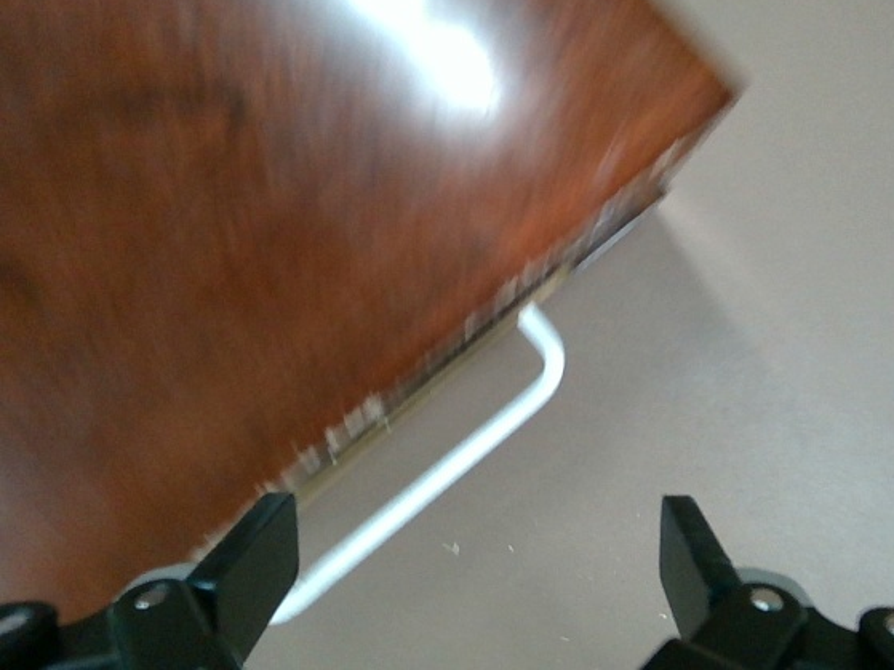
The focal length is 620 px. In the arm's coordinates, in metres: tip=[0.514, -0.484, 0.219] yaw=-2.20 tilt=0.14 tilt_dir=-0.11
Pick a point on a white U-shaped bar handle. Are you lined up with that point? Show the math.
White U-shaped bar handle: at (464, 458)
Where the gripper would land: (527, 405)
Offset right in the image ≈ -0.040 m
Offset up in the image ≈ -0.033 m
Image right, in the arm's axes = (cos(yaw), sin(yaw)) = (cos(-2.20), sin(-2.20)) = (-0.589, -0.808)
Image up, in the arm's axes = (-sin(yaw), cos(yaw)) = (0.808, -0.589)
Move = offset right · image right + offset up · image up = -0.040 · (-0.589, -0.808) + (-0.033) · (0.808, -0.589) = (-0.003, 0.052) m
Goal = tip + move = (0.514, -0.484) + (-0.003, 0.052) = (0.511, -0.432) m
Distance to move = √((-0.003)² + 0.052²) = 0.052 m
Lined up (within 0.02 m)? 0.052 ≥ 0.02, so no
